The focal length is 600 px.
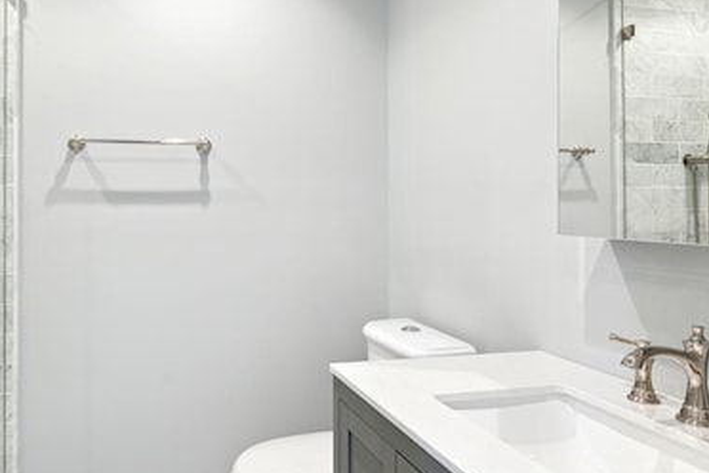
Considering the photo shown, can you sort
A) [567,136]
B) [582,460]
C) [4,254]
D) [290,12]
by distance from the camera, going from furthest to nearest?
[290,12] > [4,254] > [567,136] > [582,460]

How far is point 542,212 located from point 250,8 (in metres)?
1.37

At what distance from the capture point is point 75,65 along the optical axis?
82.4 inches

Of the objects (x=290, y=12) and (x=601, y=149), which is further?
(x=290, y=12)

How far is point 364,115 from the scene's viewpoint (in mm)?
2541

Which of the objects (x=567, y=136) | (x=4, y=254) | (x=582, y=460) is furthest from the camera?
(x=4, y=254)

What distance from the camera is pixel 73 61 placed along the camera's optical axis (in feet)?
6.86

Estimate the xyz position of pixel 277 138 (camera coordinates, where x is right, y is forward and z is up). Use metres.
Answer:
(-0.31, 2.39, 0.39)

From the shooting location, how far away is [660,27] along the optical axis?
1.34 m

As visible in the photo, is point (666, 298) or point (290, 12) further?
point (290, 12)

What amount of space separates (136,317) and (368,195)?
3.49ft

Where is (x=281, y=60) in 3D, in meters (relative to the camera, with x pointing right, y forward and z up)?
(-0.30, 2.39, 0.71)

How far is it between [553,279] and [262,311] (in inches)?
44.9

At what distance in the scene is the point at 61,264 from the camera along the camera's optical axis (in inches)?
82.5

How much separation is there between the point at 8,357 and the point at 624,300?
1923 millimetres

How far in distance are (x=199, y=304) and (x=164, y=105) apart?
30.7 inches

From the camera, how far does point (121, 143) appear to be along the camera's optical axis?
215 cm

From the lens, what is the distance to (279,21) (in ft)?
7.79

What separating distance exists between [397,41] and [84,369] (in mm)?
1773

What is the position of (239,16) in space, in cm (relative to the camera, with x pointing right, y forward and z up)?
(-46, 231, 87)

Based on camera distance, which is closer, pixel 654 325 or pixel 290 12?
pixel 654 325

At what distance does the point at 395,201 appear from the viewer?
8.29 feet

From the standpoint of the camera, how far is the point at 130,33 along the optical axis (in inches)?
85.3
